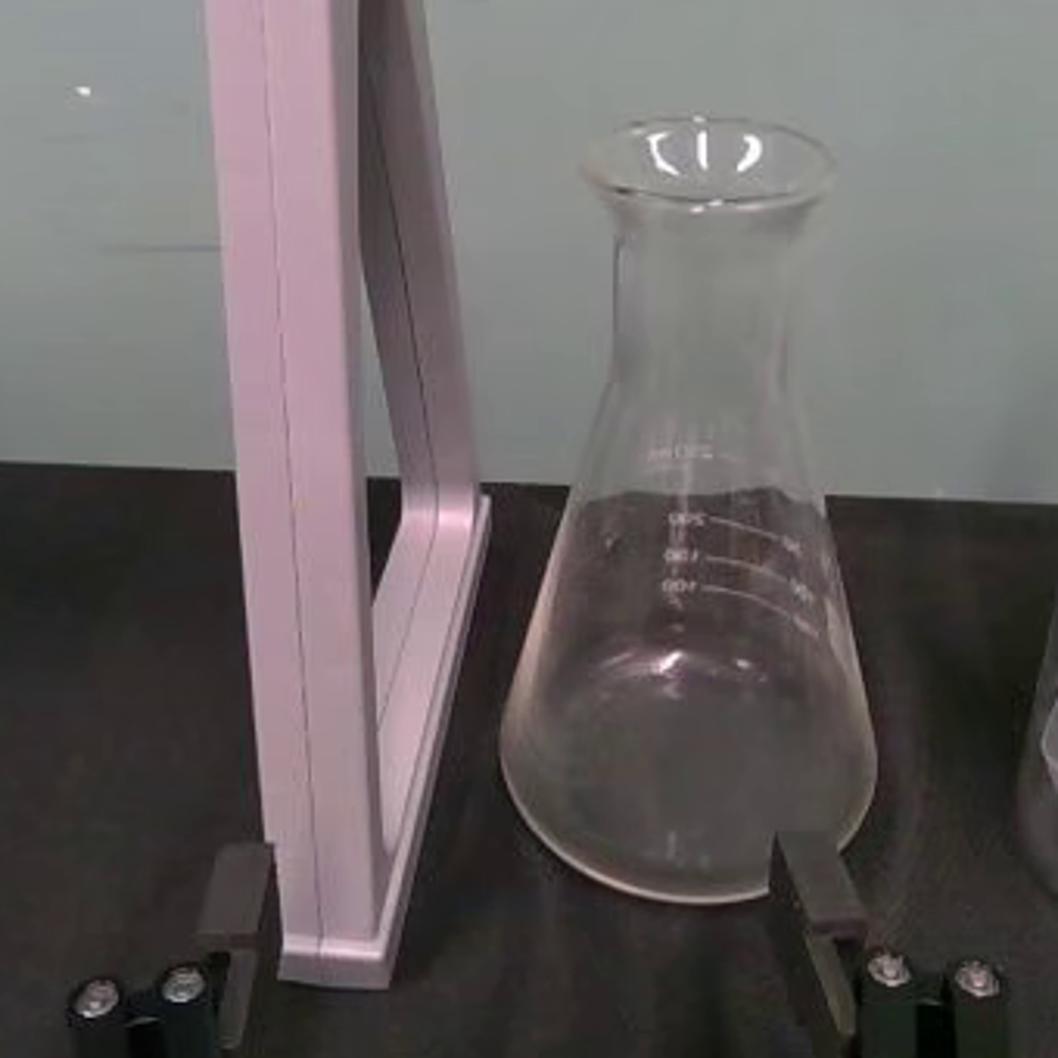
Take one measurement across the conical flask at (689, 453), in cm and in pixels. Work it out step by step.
Real size: about 15.7 cm
Edges: (689, 119), (689, 903)
Apparent size = 903 - 119 = 784 px
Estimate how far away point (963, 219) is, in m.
0.592
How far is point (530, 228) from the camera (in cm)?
63.0
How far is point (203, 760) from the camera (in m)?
0.304
